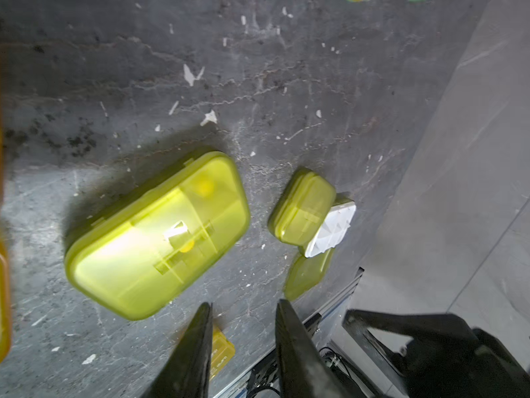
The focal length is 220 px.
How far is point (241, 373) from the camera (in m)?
0.342
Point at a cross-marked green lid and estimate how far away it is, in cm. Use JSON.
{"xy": [305, 202], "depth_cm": 20.5}
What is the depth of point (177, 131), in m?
0.122
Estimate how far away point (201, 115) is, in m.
0.128
